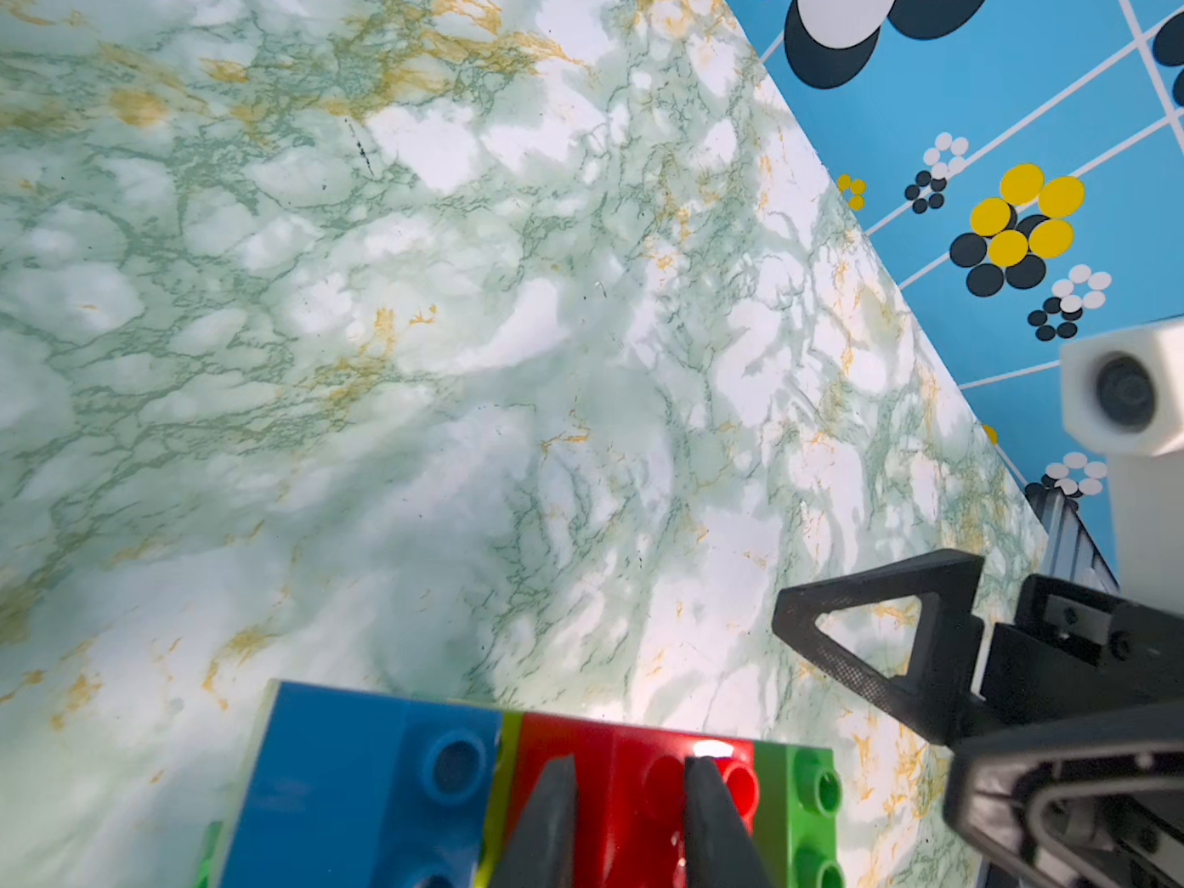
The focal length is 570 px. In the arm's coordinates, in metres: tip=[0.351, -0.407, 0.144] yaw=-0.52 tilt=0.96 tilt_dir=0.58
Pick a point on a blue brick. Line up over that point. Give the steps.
Blue brick: pixel (354, 840)
Spot straight below the gripper: (615, 791)
Error right in the picture ≈ -0.038 m
Error up in the picture ≈ -0.004 m
Picture right, in the arm's axes = (cos(yaw), sin(yaw)) = (cos(-0.52), sin(-0.52)) = (0.868, -0.497)
Picture up, in the arm's axes = (-sin(yaw), cos(yaw)) = (0.497, 0.868)
Move = error right × picture right + error up × picture up = -0.038 × (0.868, -0.497) + (-0.004) × (0.497, 0.868) = (-0.035, 0.015) m
Goal = tip + move = (0.351, -0.407) + (-0.035, 0.015) = (0.316, -0.392) m
Distance to move = √((-0.035)² + 0.015²) = 0.038 m
Lined up already (within 0.02 m)? 0.038 ≥ 0.02, so no
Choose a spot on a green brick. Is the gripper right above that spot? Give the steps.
Green brick: pixel (796, 829)
Spot straight below the gripper: (615, 791)
Error right in the picture ≈ 0.048 m
Error up in the picture ≈ -0.011 m
Picture right, in the arm's axes = (cos(yaw), sin(yaw)) = (cos(-0.52), sin(-0.52)) = (0.868, -0.497)
Picture up, in the arm's axes = (-sin(yaw), cos(yaw)) = (0.497, 0.868)
Move = error right × picture right + error up × picture up = 0.048 × (0.868, -0.497) + (-0.011) × (0.497, 0.868) = (0.036, -0.033) m
Goal = tip + move = (0.351, -0.407) + (0.036, -0.033) = (0.387, -0.440) m
Distance to move = √(0.036² + (-0.033)²) = 0.049 m
Lined up (within 0.02 m)? 0.049 ≥ 0.02, so no
